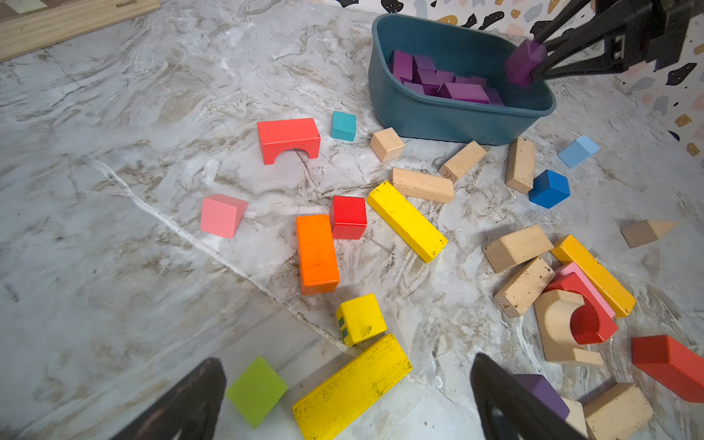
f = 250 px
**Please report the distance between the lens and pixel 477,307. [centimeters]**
Roughly 24.0 cm.

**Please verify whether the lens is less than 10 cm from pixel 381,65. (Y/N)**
N

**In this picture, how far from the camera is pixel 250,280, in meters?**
Somewhere near 0.204 m.

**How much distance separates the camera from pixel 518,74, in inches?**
The depth is 11.1 in.

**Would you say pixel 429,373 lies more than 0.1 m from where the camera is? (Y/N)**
Y

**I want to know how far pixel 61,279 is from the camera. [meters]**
0.175 m from the camera.

